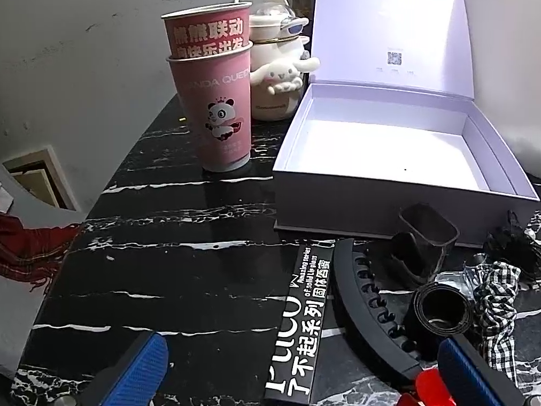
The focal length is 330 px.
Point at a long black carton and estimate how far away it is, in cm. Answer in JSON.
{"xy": [301, 327], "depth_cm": 19.3}
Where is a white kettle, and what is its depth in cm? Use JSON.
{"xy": [277, 54], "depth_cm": 36.3}
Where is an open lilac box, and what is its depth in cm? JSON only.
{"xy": [386, 155], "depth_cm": 36.3}
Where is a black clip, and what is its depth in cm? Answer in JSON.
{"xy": [423, 241], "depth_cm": 21.0}
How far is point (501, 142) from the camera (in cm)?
29.4
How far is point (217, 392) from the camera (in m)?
0.181
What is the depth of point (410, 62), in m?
0.375
